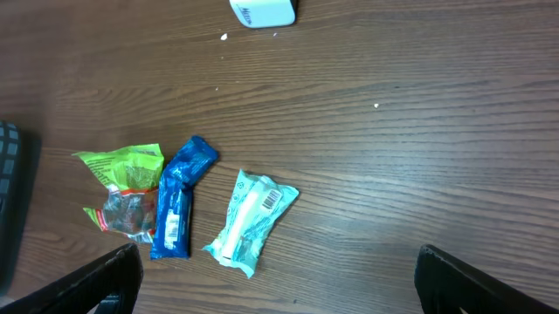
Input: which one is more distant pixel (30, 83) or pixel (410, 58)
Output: Pixel (30, 83).
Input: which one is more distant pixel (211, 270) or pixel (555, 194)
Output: Pixel (211, 270).
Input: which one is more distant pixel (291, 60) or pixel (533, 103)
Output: Pixel (291, 60).
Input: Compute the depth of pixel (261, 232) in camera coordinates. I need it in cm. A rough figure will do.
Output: 35 cm.
